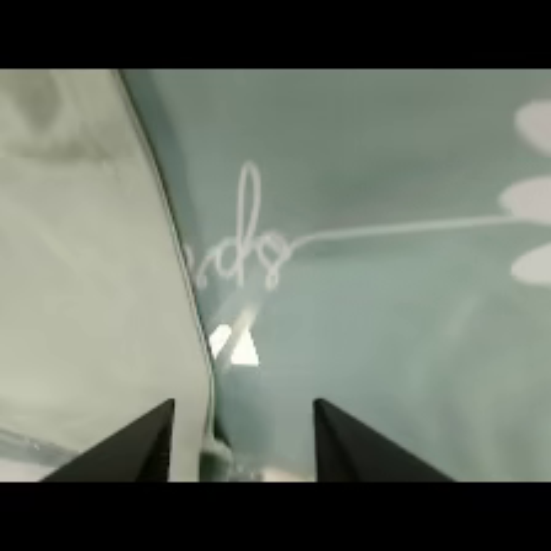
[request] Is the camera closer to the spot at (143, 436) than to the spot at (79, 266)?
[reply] Yes.
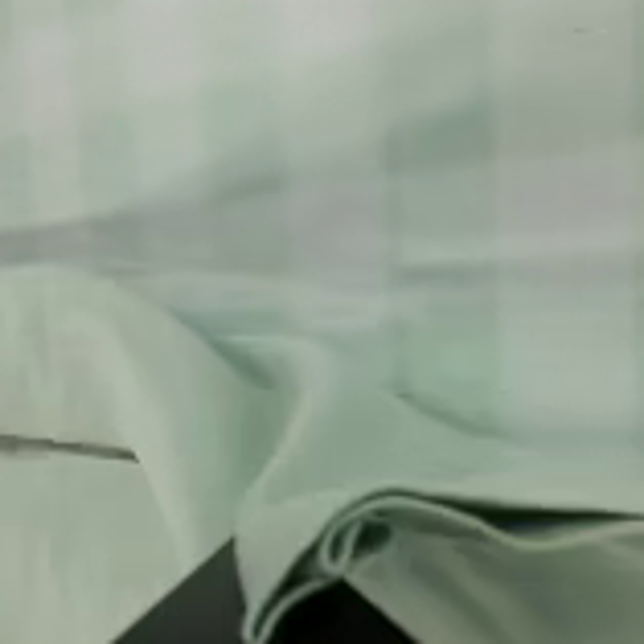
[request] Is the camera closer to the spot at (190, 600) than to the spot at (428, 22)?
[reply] Yes.
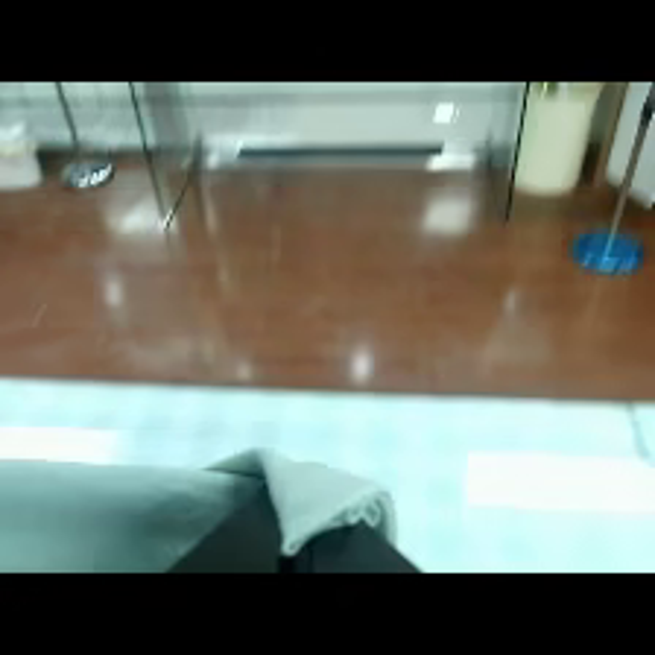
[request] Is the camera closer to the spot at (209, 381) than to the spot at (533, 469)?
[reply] No.
